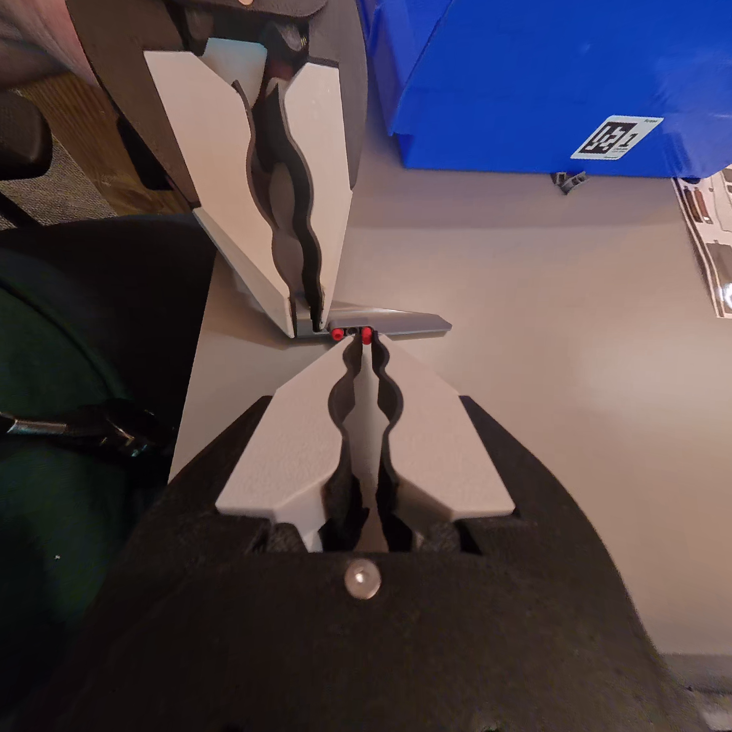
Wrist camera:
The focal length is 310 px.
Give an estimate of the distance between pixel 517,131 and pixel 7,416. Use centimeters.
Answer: 27.2cm
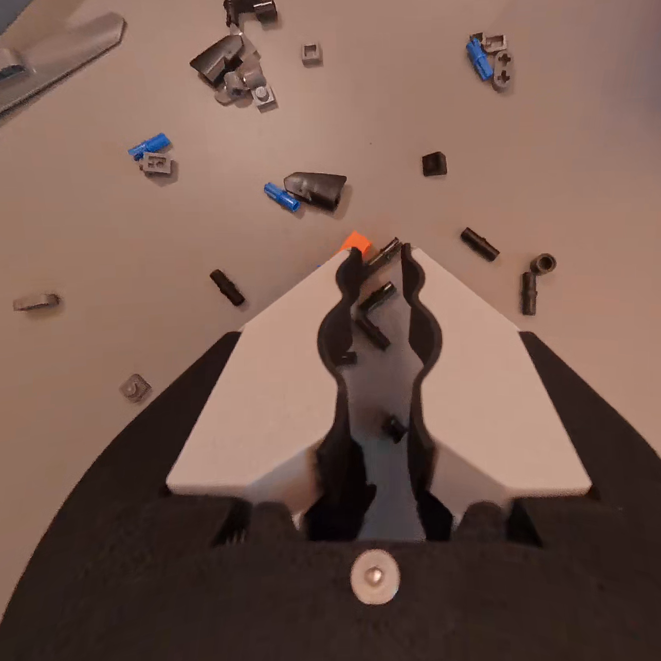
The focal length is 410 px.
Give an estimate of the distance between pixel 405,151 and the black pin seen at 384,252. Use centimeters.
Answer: 4.3cm
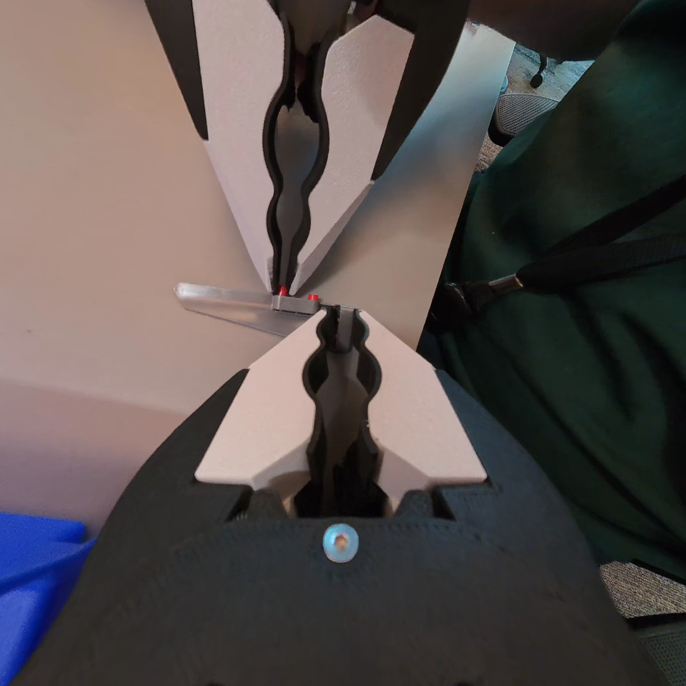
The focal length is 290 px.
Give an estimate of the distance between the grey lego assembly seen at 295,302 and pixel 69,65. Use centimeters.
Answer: 18.2cm
